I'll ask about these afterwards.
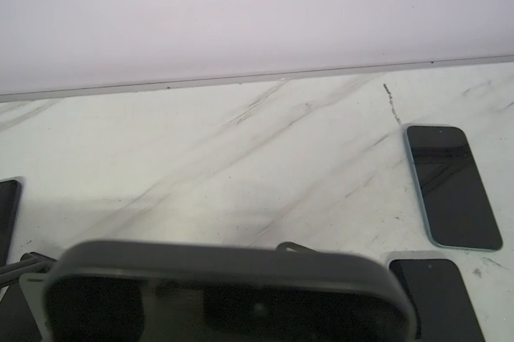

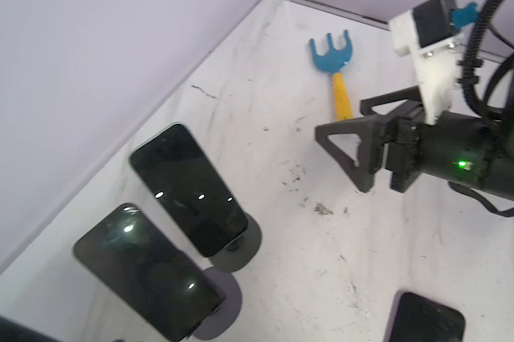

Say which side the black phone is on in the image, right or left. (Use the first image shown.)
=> Right.
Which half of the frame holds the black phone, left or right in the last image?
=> Left.
